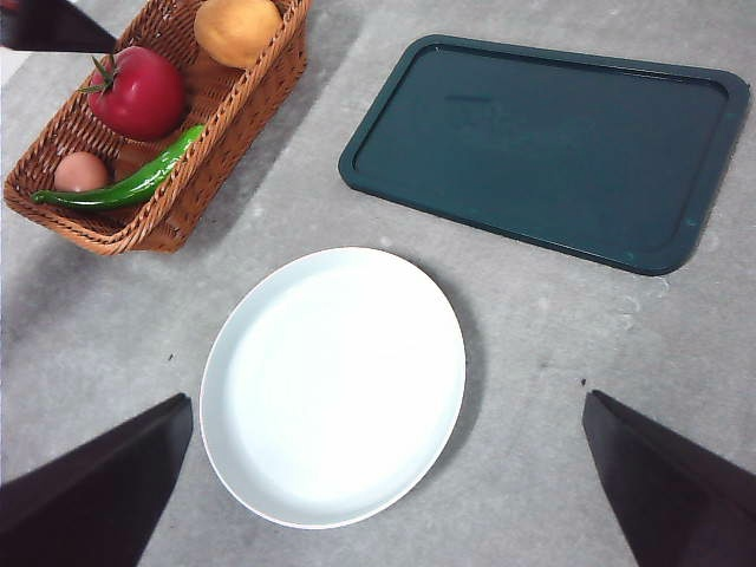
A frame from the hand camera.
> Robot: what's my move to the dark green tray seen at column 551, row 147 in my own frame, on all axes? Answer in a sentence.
Move the gripper 11.8 cm right, 2.3 cm up and 29.3 cm forward.
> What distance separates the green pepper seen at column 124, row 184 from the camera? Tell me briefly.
It's roughly 45.4 cm from the lens.
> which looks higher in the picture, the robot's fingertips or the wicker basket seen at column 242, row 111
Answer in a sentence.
The wicker basket seen at column 242, row 111 is higher in the picture.
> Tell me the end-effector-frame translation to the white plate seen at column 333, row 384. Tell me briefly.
Shift 3.7 cm left, 12.1 cm down and 20.4 cm forward.
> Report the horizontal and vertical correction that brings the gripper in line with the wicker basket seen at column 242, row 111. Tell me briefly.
12.3 cm left and 4.3 cm up.
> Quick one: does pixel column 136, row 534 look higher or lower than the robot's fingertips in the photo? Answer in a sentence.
Pixel column 136, row 534 is lower in the photo.
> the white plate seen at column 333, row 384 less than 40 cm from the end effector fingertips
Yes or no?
yes
